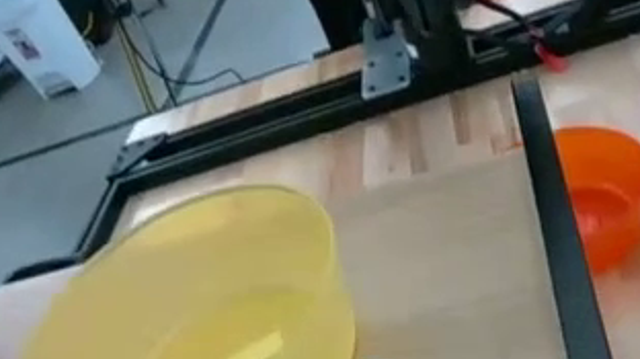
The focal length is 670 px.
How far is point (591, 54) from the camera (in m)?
0.631
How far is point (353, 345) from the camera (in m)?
0.242
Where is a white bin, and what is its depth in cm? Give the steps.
Location: (9, 3)
Endpoints: (3, 49), (65, 13)
Size in pixels = √((65 − 3)² + (49 − 13)²) = 72 px
Real size ≈ 38.7 cm
Distance from the camera = focal length × real size / size in pixels = 670 × 38.7 / 72 = 360.1 cm
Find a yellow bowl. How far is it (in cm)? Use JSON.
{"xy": [191, 347], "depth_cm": 27.1}
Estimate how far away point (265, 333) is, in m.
0.263
